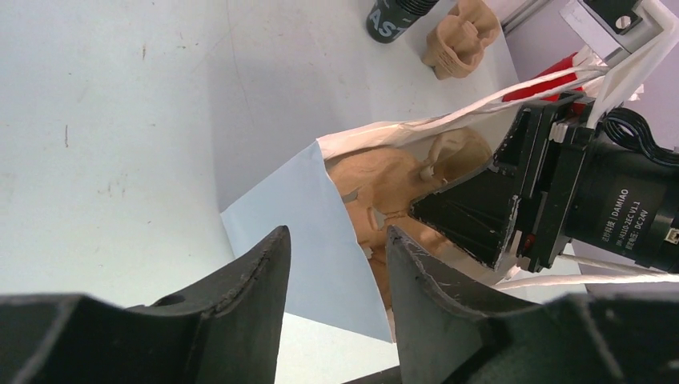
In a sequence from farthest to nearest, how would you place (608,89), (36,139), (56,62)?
(56,62)
(36,139)
(608,89)

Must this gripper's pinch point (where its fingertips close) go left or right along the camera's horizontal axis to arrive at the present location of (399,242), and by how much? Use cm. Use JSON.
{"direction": "right", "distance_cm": 2.2}

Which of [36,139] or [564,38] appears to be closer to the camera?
[36,139]

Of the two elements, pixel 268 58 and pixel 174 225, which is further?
pixel 268 58

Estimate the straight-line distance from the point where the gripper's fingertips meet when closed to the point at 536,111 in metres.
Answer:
0.118

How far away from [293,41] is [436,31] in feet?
0.849

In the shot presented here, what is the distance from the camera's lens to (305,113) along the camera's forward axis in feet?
1.679

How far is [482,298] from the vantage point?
0.235ft

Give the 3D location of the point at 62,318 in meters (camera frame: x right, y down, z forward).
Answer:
(-0.027, 0.012, 0.033)

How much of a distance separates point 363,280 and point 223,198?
0.283 meters

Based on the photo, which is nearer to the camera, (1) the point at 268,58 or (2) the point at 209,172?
(2) the point at 209,172

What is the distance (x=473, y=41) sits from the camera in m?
0.658

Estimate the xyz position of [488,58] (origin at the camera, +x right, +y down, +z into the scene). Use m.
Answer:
(0.340, -0.311, 0.789)

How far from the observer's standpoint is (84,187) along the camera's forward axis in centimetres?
35.7

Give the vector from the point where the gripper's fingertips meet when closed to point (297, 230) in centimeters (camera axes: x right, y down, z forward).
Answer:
(-2.9, 0.8, 8.7)

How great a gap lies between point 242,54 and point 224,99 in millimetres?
81

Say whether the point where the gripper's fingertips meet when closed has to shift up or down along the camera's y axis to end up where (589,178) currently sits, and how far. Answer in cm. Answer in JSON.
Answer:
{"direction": "up", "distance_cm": 2.6}

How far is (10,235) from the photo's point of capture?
320 millimetres

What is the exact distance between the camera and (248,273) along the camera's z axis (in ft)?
0.303

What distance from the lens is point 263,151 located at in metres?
0.463

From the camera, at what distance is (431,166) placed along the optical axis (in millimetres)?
278

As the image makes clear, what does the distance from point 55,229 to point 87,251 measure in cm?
3.6

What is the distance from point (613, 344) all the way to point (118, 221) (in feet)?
1.387

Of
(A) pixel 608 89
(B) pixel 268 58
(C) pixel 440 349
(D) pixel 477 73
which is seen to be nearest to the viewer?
(C) pixel 440 349

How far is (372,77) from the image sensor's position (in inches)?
23.52

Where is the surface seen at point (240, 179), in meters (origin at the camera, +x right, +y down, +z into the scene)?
(-0.128, -0.018, 0.437)

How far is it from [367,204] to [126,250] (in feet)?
0.873
